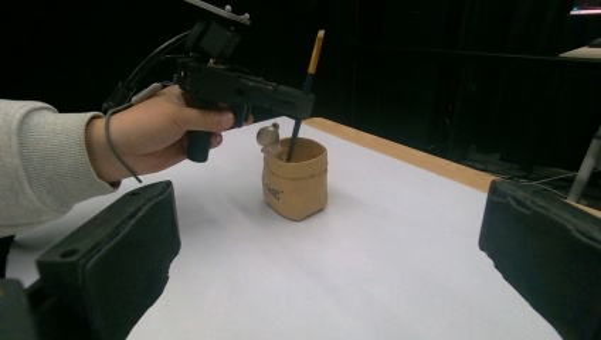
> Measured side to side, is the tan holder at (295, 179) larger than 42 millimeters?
Yes.
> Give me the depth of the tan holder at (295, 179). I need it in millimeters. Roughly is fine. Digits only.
338
